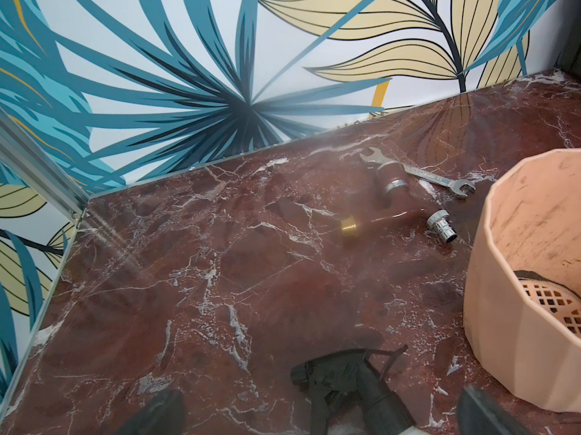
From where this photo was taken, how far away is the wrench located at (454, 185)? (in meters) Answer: 0.338
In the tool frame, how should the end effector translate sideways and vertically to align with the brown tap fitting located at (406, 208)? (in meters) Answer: right: 0.094, down: 0.026
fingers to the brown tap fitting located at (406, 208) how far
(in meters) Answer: 0.246
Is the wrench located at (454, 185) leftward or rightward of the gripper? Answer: right
